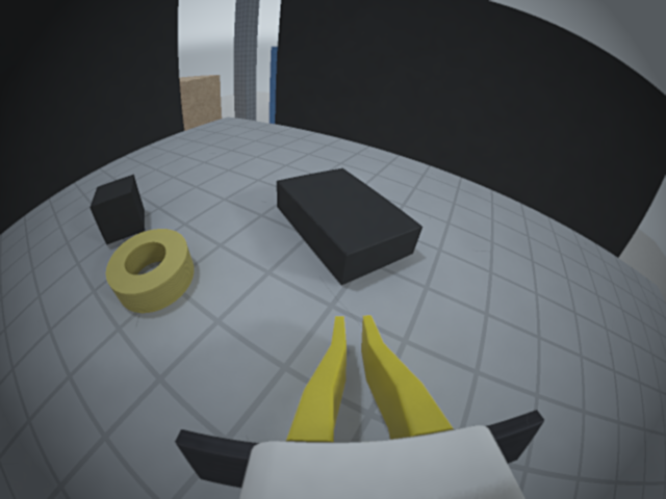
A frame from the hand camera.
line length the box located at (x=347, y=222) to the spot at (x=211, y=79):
137.5 cm
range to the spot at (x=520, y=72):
31.6 cm
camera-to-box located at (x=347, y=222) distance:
17.7 cm
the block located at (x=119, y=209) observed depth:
16.7 cm
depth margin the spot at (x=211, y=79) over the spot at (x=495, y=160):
63.3 cm
